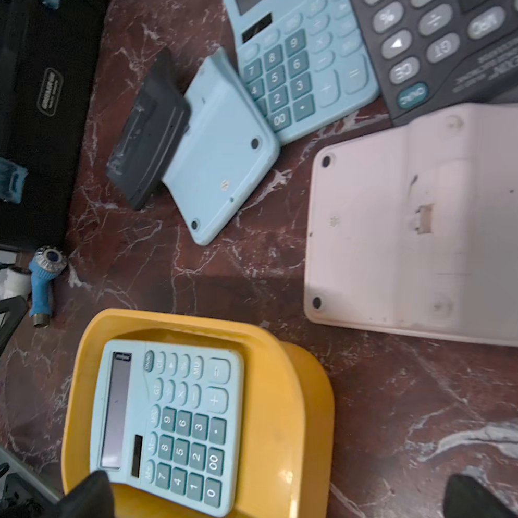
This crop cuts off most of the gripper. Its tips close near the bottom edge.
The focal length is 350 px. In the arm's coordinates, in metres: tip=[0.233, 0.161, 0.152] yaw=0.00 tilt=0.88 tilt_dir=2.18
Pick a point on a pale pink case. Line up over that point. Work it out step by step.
Pale pink case: pixel (438, 201)
Spot straight below the gripper: (413, 430)
Error right in the picture ≈ 0.032 m
Error up in the picture ≈ 0.114 m
Picture right, in the arm's axes = (cos(yaw), sin(yaw)) = (cos(0.00), sin(0.00)) = (1.000, 0.000)
Picture up, in the arm's axes = (-sin(yaw), cos(yaw)) = (0.000, 1.000)
Move = error right * picture right + error up * picture up = 0.032 * (1.000, 0.000) + 0.114 * (0.000, 1.000) = (0.032, 0.114) m
New position = tip + move = (0.233, 0.161) + (0.032, 0.114) = (0.265, 0.275) m
Distance to move = sqrt(0.032^2 + 0.114^2) = 0.118 m
Lined up before moving (within 0.02 m)? 0.118 >= 0.02, so no
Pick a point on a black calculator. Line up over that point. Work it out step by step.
Black calculator: pixel (459, 43)
Spot straight below the gripper: (413, 430)
Error right in the picture ≈ 0.050 m
Error up in the picture ≈ 0.198 m
Picture right, in the arm's axes = (cos(yaw), sin(yaw)) = (cos(0.00), sin(0.00)) = (1.000, 0.000)
Picture up, in the arm's axes = (-sin(yaw), cos(yaw)) = (0.000, 1.000)
Move = error right * picture right + error up * picture up = 0.050 * (1.000, 0.000) + 0.198 * (0.000, 1.000) = (0.050, 0.198) m
New position = tip + move = (0.233, 0.161) + (0.050, 0.198) = (0.283, 0.359) m
Distance to move = sqrt(0.050^2 + 0.198^2) = 0.204 m
Lined up before moving (within 0.02 m)? 0.204 >= 0.02, so no
